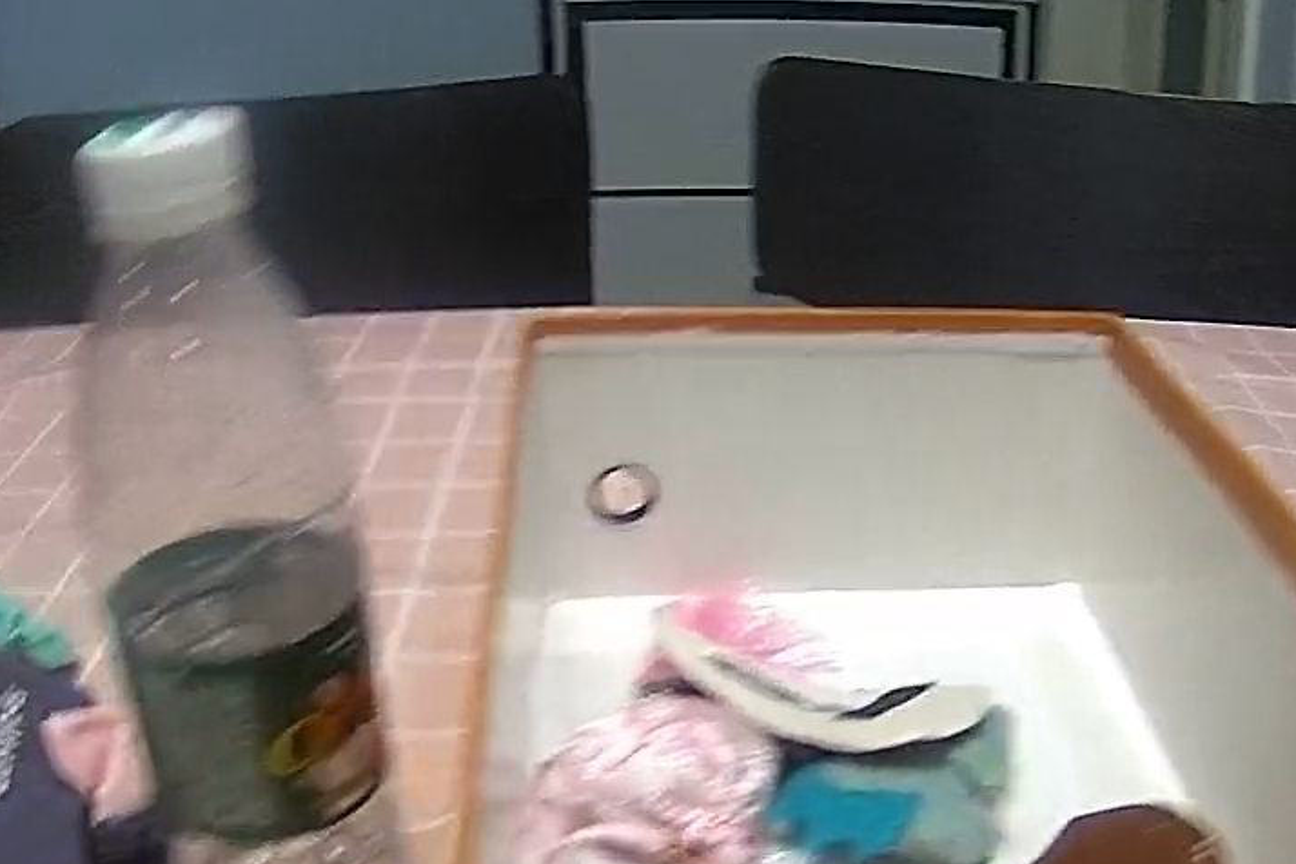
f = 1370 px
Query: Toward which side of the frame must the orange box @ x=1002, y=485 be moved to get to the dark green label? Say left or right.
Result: left
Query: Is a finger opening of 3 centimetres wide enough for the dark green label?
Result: no
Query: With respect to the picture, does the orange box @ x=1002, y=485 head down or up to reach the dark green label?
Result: down
